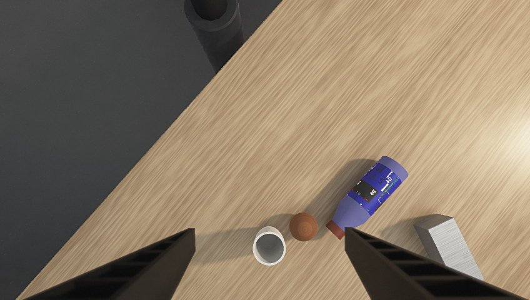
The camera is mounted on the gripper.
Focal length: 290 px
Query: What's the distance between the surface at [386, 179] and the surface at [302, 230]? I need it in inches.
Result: 5.7 inches
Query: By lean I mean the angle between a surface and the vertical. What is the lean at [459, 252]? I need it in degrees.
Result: 90°
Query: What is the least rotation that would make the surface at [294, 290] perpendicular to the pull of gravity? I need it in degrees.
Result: 0°
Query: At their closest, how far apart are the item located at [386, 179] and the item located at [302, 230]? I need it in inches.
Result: 0.5 inches
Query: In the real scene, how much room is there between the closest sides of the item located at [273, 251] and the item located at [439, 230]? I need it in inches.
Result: 8.2 inches
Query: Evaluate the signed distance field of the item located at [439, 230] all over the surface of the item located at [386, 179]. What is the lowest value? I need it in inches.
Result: 2.6 inches
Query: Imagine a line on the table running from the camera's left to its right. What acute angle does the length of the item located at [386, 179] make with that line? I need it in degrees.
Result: 46°
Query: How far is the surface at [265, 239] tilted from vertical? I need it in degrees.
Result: 90°
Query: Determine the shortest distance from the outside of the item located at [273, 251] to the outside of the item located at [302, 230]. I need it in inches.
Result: 0.5 inches
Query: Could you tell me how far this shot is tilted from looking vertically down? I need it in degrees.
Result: 5°
